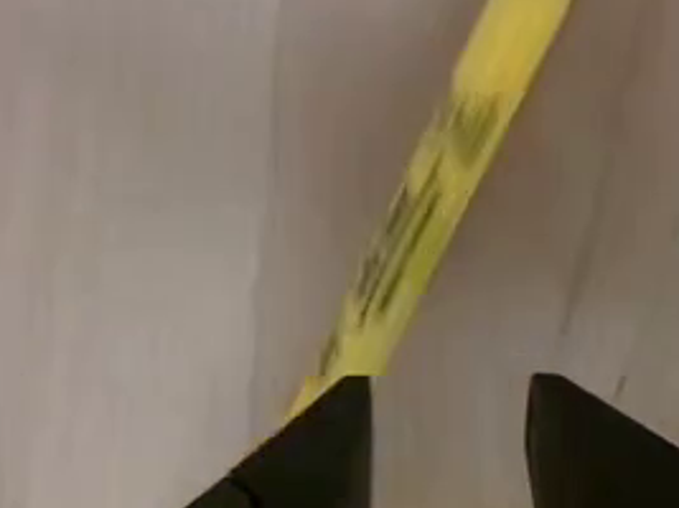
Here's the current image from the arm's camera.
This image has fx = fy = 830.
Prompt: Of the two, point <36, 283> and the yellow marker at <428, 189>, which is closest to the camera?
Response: yellow marker at <428, 189>

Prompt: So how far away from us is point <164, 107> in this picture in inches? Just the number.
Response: 4.7

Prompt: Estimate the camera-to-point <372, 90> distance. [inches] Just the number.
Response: 4.5

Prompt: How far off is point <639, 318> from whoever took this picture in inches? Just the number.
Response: 4.8

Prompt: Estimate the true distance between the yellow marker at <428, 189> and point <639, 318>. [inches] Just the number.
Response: 1.5

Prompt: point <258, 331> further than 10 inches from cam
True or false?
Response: false

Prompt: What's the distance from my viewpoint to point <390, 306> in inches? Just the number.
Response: 4.9

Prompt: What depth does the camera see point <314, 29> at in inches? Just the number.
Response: 4.4

